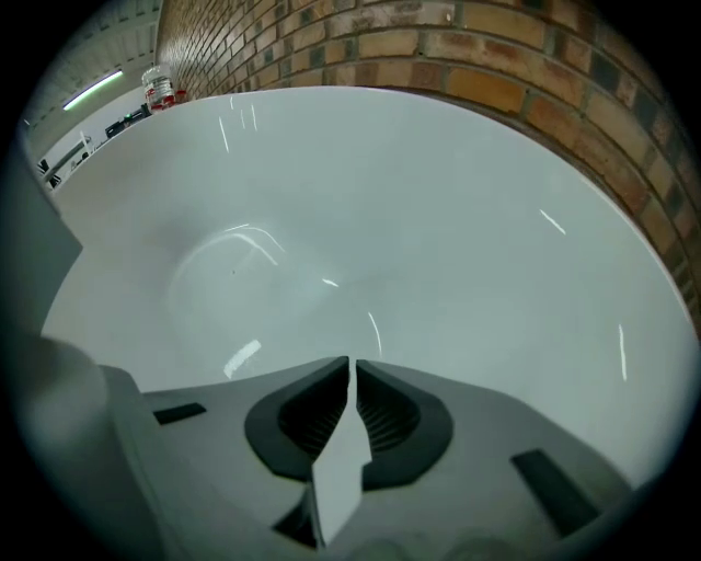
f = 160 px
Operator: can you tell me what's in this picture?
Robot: a fisheye view past a gripper with black fingertips onto a glossy, curved white surface, with a brick wall behind it and a lit strip light at the upper left.
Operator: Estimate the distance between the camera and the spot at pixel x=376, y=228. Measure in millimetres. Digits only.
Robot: 272
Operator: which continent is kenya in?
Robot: kenya is in africa.
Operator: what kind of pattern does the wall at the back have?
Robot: rows of bricks in mixed colours
